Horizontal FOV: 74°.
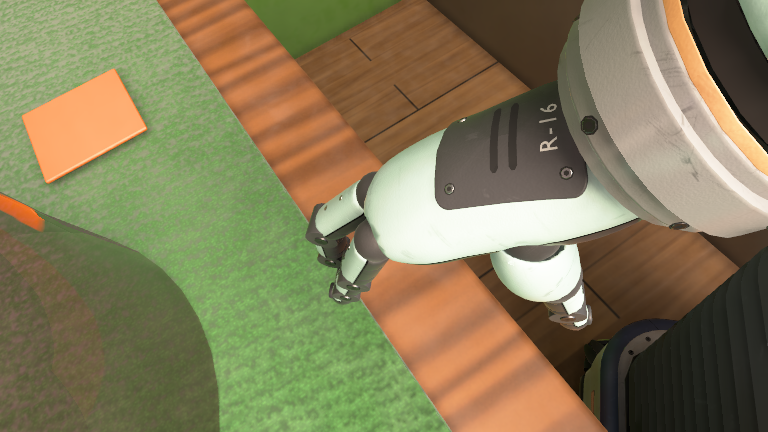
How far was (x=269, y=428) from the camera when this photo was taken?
0.410 metres

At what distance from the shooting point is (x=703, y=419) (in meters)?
0.564

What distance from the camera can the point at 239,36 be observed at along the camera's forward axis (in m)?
0.652

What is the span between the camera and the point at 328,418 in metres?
0.408

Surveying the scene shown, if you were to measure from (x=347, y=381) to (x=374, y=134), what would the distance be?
1.131 m

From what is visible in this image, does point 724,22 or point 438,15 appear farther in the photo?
point 438,15

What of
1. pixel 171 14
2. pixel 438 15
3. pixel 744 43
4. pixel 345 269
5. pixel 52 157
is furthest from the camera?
pixel 438 15

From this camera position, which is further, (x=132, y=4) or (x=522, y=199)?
(x=132, y=4)

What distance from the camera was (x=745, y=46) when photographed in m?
0.084

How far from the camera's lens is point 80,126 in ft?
1.929

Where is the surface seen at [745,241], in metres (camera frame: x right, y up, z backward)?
(0.788, -0.056, -1.118)

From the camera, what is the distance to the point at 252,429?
0.411 metres

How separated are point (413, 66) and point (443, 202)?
1.534m

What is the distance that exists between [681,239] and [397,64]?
938 millimetres

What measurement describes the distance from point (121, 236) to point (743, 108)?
1.770 feet

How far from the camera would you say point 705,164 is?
0.091 metres

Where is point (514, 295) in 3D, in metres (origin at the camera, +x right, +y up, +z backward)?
(0.307, -0.187, -1.207)

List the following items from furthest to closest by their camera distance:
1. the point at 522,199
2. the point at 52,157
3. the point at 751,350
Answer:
the point at 52,157
the point at 751,350
the point at 522,199

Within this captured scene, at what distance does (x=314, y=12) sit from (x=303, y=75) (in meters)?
1.093

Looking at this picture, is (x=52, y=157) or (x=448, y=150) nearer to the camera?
(x=448, y=150)

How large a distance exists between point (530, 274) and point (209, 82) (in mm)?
555

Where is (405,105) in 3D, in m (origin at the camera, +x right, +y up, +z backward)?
(0.064, 0.329, -1.528)

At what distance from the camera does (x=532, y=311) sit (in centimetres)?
118.4
